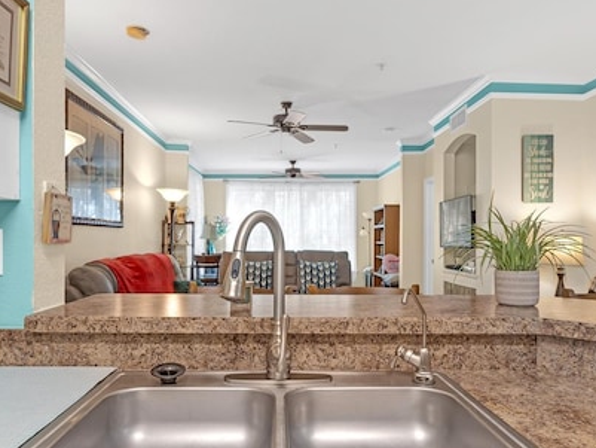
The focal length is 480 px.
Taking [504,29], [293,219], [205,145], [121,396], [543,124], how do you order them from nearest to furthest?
[121,396] < [504,29] < [543,124] < [205,145] < [293,219]

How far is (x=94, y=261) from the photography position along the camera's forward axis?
4.06 metres

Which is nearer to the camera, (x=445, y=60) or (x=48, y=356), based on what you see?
(x=48, y=356)

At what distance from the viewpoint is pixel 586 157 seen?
4.42 meters

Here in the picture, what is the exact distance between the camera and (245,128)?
619 cm

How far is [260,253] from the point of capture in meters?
6.41

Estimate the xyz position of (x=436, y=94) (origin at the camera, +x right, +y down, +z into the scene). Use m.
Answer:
(1.40, -1.30, 4.93)

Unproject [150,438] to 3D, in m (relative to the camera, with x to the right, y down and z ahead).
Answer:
(-0.32, 0.46, 1.01)

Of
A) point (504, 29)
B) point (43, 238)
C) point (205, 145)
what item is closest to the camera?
point (43, 238)

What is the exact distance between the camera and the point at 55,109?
4.34 ft

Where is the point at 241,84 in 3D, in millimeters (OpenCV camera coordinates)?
(-531, -1302, 4548)

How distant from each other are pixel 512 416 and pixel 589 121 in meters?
4.43

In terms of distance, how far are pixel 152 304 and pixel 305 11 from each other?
2439 millimetres

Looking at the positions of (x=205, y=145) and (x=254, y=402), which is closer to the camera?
(x=254, y=402)

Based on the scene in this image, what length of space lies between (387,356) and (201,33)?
3.00 meters

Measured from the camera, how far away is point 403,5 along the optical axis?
10.1 ft

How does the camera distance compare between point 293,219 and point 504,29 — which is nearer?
point 504,29

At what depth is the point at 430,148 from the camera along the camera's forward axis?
23.2 feet

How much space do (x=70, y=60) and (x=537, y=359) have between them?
3.98 metres

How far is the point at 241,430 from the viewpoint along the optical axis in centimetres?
102

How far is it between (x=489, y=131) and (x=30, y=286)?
4191 mm

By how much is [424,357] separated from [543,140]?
4035 millimetres

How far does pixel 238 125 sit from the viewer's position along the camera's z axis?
605 cm
